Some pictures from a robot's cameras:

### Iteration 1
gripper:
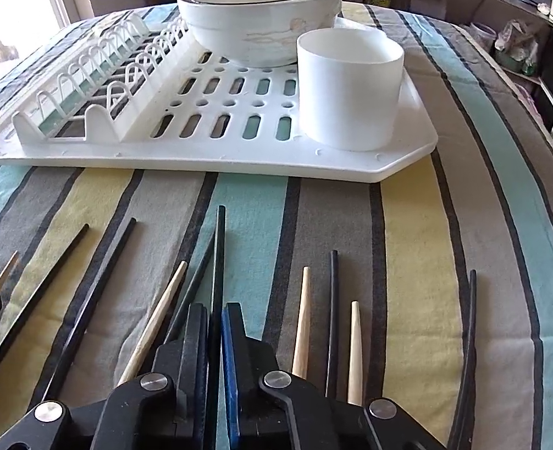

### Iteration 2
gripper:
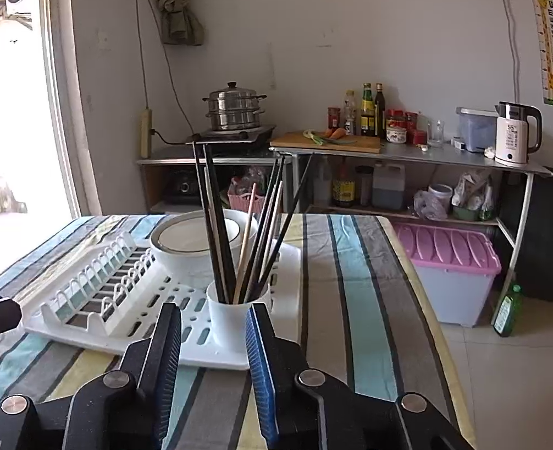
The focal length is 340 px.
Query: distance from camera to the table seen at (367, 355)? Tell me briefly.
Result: Close to 12.5 inches.
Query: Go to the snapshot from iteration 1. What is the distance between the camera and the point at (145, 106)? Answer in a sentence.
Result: That's 9.1 inches.
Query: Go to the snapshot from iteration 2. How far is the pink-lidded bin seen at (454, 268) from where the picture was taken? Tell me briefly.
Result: 44.4 inches from the camera.
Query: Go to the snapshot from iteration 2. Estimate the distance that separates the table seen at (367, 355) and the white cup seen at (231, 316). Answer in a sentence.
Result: I get 5.7 inches.
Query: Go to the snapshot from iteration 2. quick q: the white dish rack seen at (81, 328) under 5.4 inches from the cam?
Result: no
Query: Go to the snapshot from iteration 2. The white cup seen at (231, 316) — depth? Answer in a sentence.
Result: That's 11.8 inches.
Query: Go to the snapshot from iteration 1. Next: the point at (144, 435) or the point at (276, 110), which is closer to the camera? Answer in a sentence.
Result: The point at (144, 435) is nearer the lens.
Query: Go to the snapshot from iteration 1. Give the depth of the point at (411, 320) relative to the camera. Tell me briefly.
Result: Roughly 5.6 inches.
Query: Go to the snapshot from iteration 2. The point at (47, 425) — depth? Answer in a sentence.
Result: It's 2.1 inches away.
